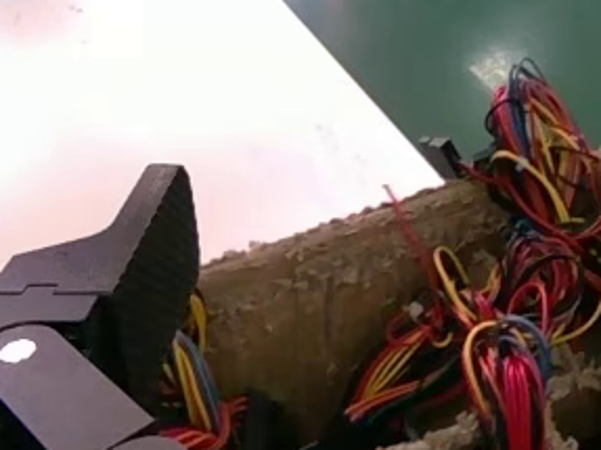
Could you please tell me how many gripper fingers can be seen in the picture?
One
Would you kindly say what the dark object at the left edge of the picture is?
A gripper finger
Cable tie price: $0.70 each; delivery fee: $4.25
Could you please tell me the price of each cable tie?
$0.70
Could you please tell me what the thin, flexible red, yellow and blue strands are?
Bundled wires
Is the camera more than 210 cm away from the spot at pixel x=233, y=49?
No
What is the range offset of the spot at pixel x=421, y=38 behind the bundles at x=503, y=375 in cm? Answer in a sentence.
It's 171.1 cm farther away.
